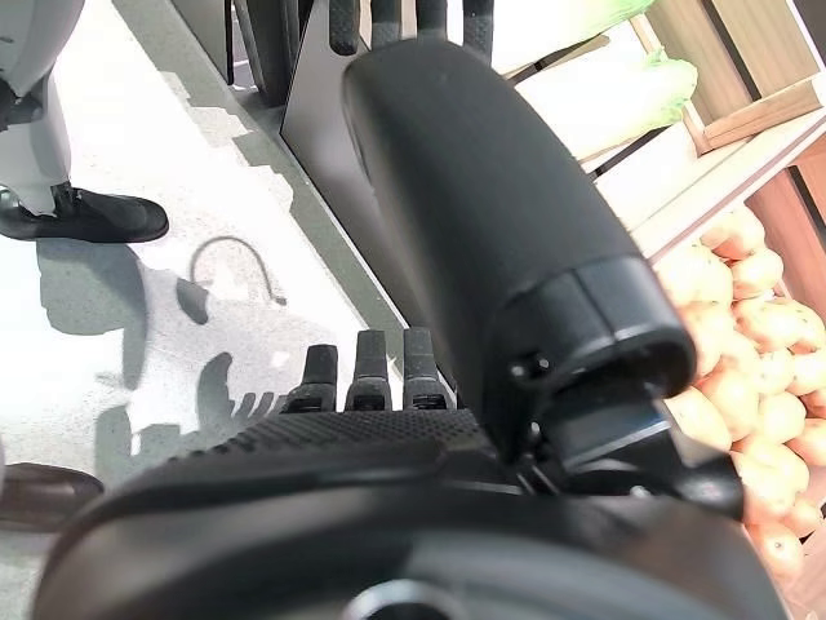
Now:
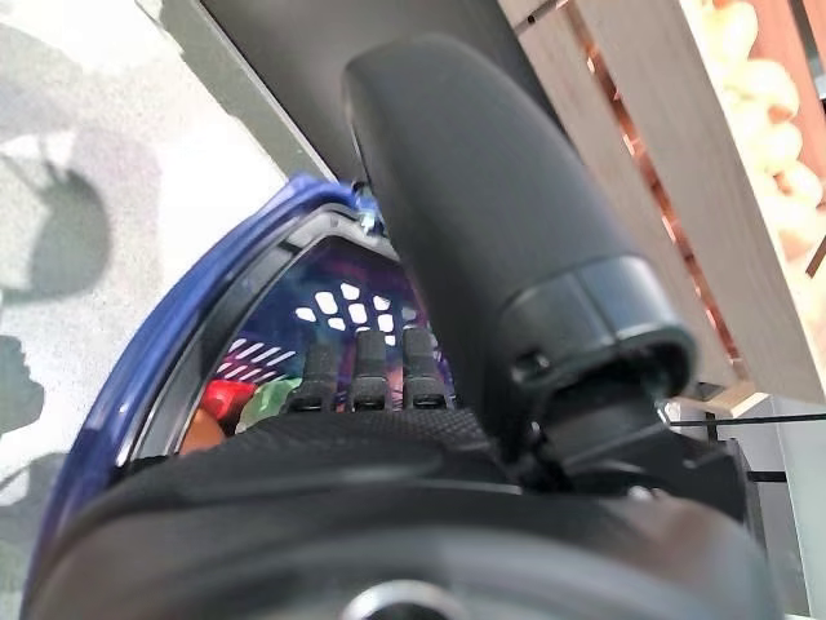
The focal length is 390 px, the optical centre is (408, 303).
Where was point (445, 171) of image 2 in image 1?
moved
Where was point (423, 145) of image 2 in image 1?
moved
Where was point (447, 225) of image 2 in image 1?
on the gripper
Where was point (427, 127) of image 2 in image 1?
moved
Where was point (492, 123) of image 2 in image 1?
moved
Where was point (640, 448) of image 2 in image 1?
on the gripper
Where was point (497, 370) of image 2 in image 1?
on the gripper
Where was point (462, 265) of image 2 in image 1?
on the gripper
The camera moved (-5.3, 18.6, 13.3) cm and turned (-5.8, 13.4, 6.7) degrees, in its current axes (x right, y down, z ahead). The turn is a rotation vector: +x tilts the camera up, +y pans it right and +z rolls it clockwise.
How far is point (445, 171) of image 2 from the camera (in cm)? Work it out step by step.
Same point in image 1: it moved, so can't triangulate
Estimated depth ≈ 6.4 cm
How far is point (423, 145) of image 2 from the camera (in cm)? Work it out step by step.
Same point in image 1: it moved, so can't triangulate
Estimated depth ≈ 6.7 cm
